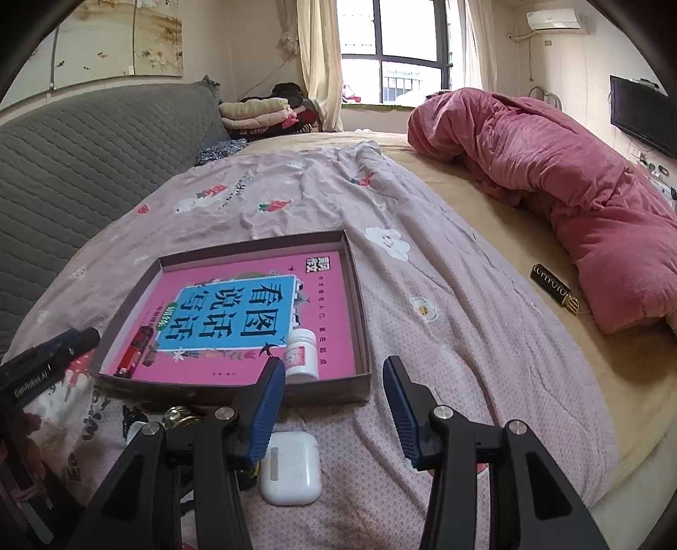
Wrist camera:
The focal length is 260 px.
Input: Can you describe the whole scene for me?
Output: A gripper with two dark jaws reaches over a bed in a bedroom, where a shallow box holding a pink and blue book or sheet, a white bottle and a red item sits on a pale patterned cover. A white earbud case lies in front of the box, and a bunched pink quilt is on the right. Behind the bed there are folded textiles, a window with curtains, and a wall with an air conditioner and a dark screen.
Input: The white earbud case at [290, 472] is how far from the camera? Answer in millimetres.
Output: 146mm.
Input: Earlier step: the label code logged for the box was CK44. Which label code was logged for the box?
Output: The label code logged for the box was CK44.
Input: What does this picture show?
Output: It shows a gripper over a bed with a shallow box of items on a patterned cover and a pink quilt heaped to one side.
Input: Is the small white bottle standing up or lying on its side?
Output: Standing upright
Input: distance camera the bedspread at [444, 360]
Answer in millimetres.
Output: 225mm.
